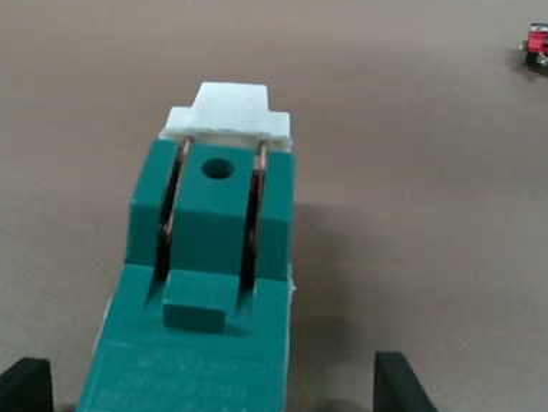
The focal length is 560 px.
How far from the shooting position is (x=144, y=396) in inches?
4.70

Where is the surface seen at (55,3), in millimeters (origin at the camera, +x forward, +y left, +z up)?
(317, 130, 120)

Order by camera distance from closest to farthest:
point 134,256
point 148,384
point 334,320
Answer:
point 148,384 < point 134,256 < point 334,320

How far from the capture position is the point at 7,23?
0.295 meters

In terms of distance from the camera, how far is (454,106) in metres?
0.271

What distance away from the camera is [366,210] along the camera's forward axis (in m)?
0.213

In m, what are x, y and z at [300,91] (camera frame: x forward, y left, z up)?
(0.269, -0.013, 0.056)

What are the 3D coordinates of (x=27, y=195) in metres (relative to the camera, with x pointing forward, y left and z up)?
(0.202, 0.092, 0.004)

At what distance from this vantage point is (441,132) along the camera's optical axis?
255mm

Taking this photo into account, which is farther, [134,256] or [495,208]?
[495,208]

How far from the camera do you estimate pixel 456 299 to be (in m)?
0.187

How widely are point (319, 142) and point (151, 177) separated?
11.0cm

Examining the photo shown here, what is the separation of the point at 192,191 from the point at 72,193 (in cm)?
8.4

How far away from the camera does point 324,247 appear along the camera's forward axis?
0.198 meters

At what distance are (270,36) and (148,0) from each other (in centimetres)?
8.4

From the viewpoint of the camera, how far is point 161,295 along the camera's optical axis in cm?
13.9

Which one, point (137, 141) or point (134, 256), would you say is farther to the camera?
point (137, 141)

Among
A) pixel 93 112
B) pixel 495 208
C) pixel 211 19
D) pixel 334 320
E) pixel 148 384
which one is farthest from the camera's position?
pixel 211 19

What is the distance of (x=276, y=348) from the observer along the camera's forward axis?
13.0 cm

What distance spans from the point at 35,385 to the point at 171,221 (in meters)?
0.055

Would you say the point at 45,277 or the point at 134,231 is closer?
the point at 134,231

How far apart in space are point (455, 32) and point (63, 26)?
0.746 feet

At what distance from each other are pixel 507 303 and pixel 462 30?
0.667 feet
